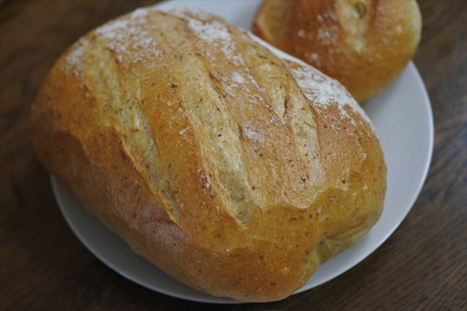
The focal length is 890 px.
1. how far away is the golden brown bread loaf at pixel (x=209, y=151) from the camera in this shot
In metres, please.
0.522
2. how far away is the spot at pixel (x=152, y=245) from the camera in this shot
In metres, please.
0.536
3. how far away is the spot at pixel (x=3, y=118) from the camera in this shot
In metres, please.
0.677
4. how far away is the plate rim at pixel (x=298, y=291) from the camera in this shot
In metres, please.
0.571
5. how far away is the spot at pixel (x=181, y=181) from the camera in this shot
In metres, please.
0.520
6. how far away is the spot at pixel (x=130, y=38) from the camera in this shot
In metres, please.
0.575
